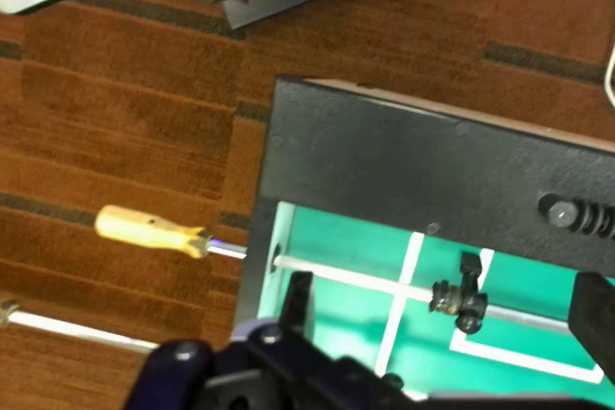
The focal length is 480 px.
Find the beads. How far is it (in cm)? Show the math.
Location: (612, 221)
Endpoints: (606, 238), (612, 207)
Size in the image = sqrt((612 - 606)^2 + (238 - 207)^2) = 32 px
Actual size: about 2.9 cm
Distance from the camera = focal length * actual size / size in the image = 480 * 2.9 / 32 = 43.5 cm
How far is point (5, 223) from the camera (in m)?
1.52
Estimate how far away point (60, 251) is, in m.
1.53
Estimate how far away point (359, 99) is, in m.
0.44
